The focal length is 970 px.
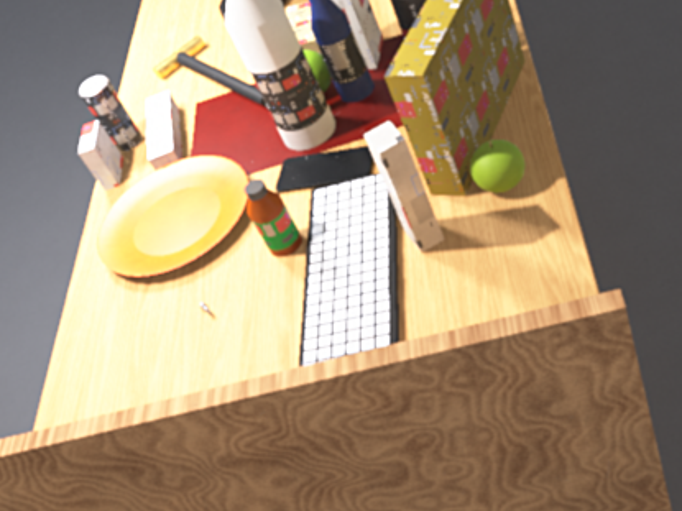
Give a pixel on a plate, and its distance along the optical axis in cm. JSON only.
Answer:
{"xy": [171, 216], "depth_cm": 153.3}

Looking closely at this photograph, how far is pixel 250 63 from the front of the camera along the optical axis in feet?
4.704

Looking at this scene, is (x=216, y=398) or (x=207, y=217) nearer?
(x=216, y=398)

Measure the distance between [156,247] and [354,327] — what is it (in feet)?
1.372

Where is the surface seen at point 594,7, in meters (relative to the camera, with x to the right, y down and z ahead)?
(0.708, -0.694, 2.694)

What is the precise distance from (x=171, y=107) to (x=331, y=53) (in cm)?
34.4

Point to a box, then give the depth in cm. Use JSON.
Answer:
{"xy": [163, 130], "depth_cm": 164.5}

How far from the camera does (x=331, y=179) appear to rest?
1.450 metres

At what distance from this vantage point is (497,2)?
1383 mm

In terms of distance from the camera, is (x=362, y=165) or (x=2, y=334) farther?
(x=2, y=334)

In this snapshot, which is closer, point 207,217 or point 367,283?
point 367,283

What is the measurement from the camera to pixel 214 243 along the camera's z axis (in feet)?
4.660

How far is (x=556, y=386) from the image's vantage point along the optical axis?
0.842m

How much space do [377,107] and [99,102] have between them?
1.562 ft

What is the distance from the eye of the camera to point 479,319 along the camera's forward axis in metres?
1.179

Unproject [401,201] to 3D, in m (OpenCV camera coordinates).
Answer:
(0.077, -0.069, 1.226)

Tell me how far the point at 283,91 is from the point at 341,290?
0.358m

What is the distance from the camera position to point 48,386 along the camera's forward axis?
136.4cm

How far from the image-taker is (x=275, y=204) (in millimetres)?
1328
